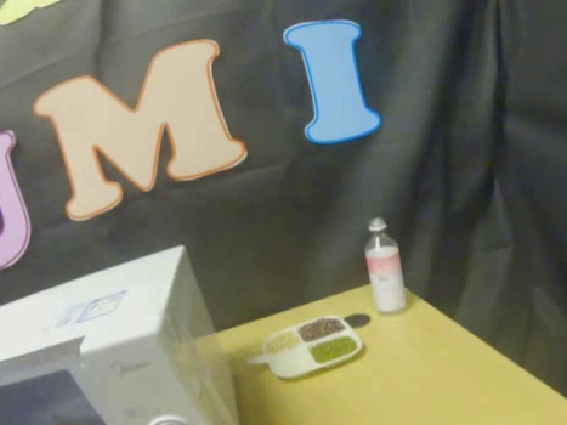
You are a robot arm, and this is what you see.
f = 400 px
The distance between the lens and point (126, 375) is 274 millimeters.
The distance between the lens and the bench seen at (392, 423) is 373 millimeters.
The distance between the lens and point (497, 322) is 812 millimeters.
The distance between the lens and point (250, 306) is 748 millimeters.
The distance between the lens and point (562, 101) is 615 millimeters.
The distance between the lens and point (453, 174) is 796 millimeters.
